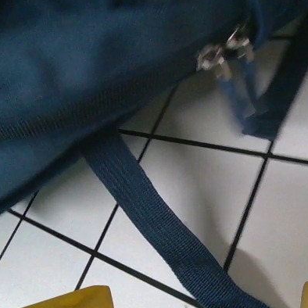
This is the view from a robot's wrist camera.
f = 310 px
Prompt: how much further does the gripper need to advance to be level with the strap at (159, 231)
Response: 78 mm.

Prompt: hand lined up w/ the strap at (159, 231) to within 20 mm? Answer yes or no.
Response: No.

